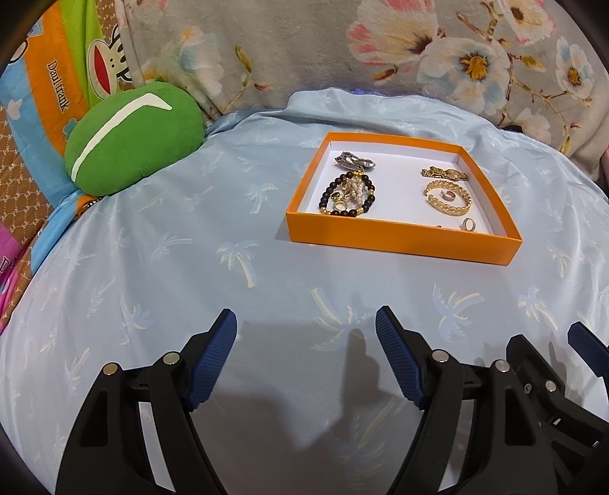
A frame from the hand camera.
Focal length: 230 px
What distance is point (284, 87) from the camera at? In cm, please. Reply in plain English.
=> Seen from the camera, point (284, 87) lies at a depth of 40.9 cm.
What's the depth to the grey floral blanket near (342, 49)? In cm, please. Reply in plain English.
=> Measured from the camera, the grey floral blanket near (342, 49) is 32.3 cm away.
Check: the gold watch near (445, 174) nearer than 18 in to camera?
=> Yes
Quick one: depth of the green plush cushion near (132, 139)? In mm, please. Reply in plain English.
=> Relative to the camera, the green plush cushion near (132, 139) sits at a depth of 340 mm.
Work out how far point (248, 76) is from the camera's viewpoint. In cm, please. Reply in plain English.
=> Point (248, 76) has a depth from the camera of 39.5 cm.
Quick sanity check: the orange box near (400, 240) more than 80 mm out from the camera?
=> Yes
